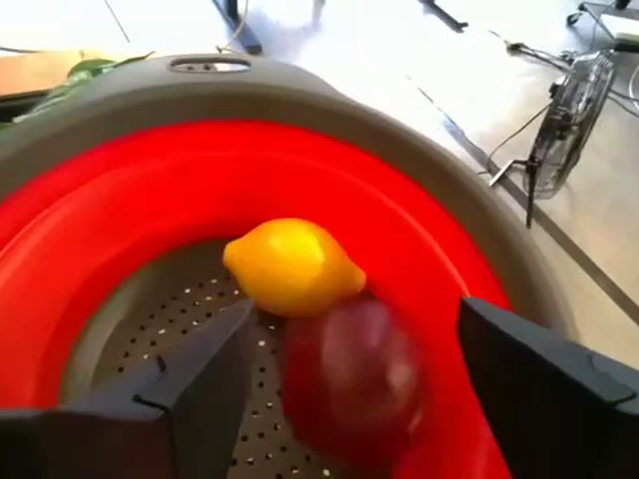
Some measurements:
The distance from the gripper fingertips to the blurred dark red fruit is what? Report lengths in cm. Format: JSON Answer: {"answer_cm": 6.2}
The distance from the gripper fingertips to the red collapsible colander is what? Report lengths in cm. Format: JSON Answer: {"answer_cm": 11.9}
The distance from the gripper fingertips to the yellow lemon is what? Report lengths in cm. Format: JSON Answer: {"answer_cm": 6.9}
